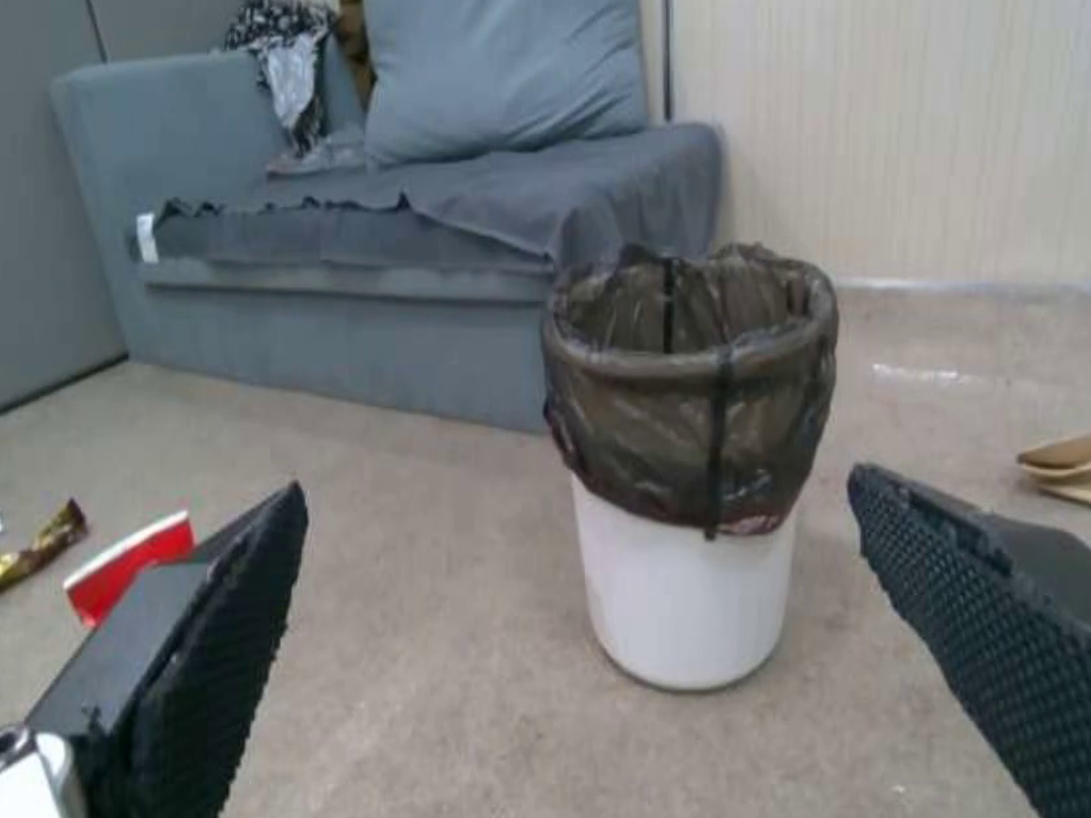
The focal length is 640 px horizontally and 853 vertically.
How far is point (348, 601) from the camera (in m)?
0.711
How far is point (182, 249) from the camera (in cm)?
136.8
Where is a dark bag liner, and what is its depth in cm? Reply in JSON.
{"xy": [690, 369], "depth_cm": 46.9}
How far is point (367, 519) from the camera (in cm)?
86.0
